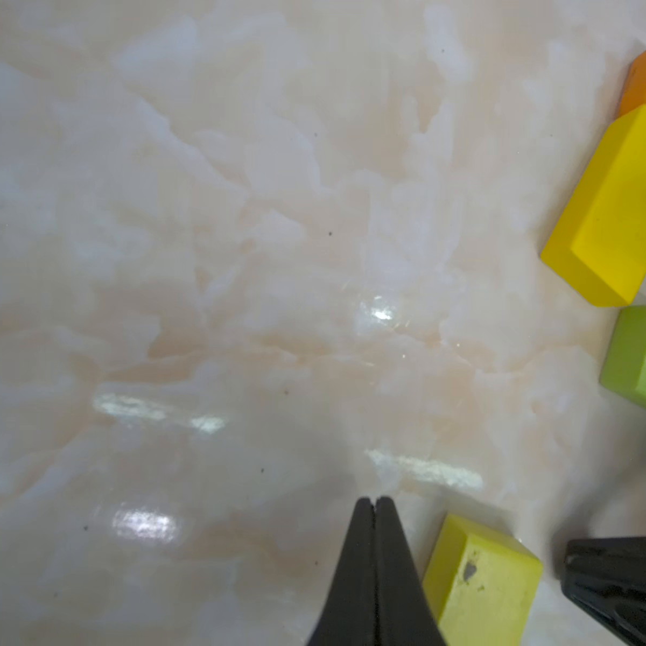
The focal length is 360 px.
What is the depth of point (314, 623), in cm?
10.4
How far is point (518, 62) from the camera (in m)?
0.129
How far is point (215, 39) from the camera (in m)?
0.103
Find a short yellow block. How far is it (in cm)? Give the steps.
Pixel: (483, 573)
Opposite edges: (426, 571), (529, 607)
Size in pixels = sqrt((529 - 426)^2 + (607 - 571)^2) = 109 px
True size: about 3.0 cm
Depth = focal length * true size / size in pixels = 360 * 3.0 / 109 = 9.9 cm
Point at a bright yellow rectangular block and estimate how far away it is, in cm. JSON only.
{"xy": [609, 232], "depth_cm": 11.8}
